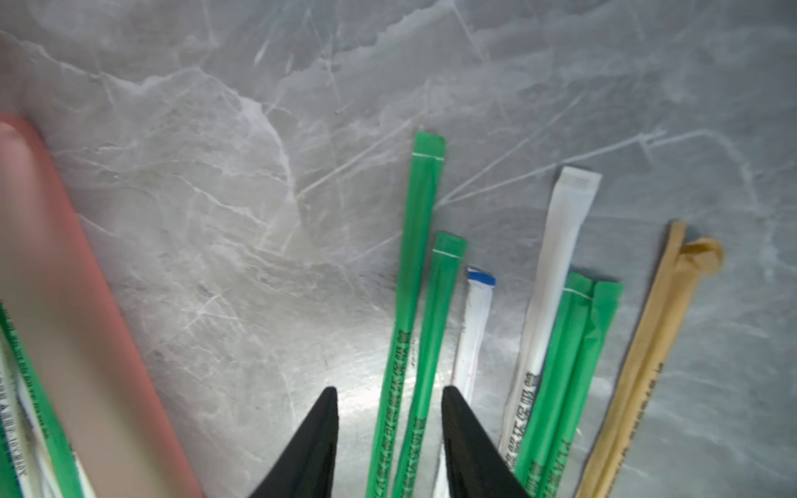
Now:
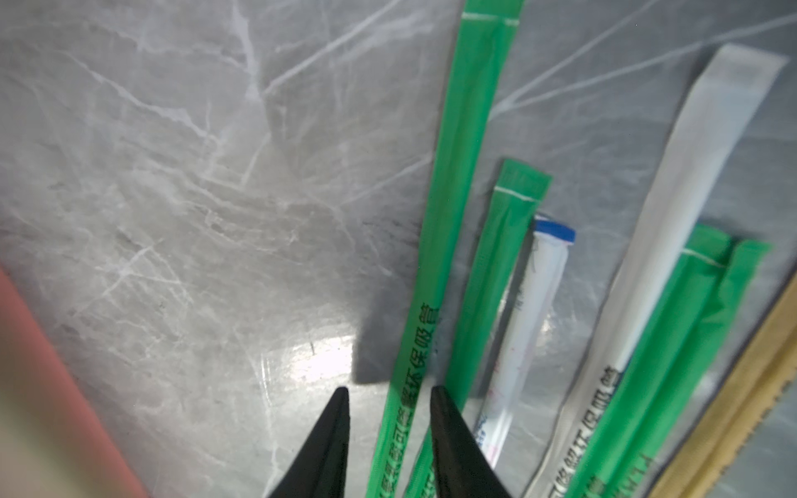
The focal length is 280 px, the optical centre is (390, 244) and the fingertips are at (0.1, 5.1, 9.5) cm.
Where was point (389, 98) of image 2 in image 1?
[372, 198]
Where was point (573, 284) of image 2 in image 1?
[501, 314]
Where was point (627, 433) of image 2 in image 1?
[550, 424]
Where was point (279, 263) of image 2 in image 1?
[304, 303]
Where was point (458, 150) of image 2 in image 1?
[415, 229]
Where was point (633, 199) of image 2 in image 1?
[531, 256]
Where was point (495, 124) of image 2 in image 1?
[438, 212]
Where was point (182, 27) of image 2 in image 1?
[249, 161]
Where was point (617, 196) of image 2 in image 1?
[521, 255]
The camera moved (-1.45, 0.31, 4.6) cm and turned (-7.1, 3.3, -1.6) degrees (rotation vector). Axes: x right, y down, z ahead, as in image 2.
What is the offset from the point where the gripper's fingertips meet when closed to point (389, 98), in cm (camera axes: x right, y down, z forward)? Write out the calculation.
Same point in image 1: (372, 198)
Lens distortion: small
Without the rotation = (372, 198) rotated by (7.1, -3.3, 1.6) degrees = (357, 160)
Shift in y = 160 − 98 = 62 px
Pixels from centre = 160 − 244 = -84 px
Depth = (focal length × move down − pixels from centre × move ahead) / shift = (280 × 0.31 − (-84) × 4.6) / 62 = (86.8 − (-386.4)) / 62 = 473.2 / 62 = 7.6 cm
Right of the camera ≈ 0.0 cm
Down from the camera ≈ -3.7 cm
Offset = (right, down, depth) − fingertips = (0.0, -3.7, 7.6) − (0.1, 5.1, 9.5) = (-0.1, -8.8, -1.9) cm
Is that point where the fingertips would close? no
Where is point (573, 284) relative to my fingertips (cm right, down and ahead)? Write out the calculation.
Same point in image 1: (501, 314)
Lens distortion: small
Without the rotation = (501, 314) rotated by (7.1, -3.3, 1.6) degrees = (479, 280)
Shift in x = 479 − 573 = -94 px
Pixels from centre = 479 − 390 = 89 px
Depth = (focal length × move right − pixels from centre × move ahead) / shift = (280 × (-1.45) − 89 × 4.6) / (-94) = (-406 − 409.4) / (-94) = -815.4 / (-94) = 8.7 cm
Right of the camera = (x − centre x) × depth / focal length = (573 − 390) × 8.7 / 280 = 5.7 cm
Down from the camera = (y − centre y) × depth / focal length = (284 − 244) × 8.7 / 280 = 1.2 cm
Offset = (right, down, depth) − fingertips = (5.7, 1.2, 8.7) − (0.1, 5.1, 9.5) = (5.6, -3.9, -0.8) cm
Is that point where the fingertips would close? no
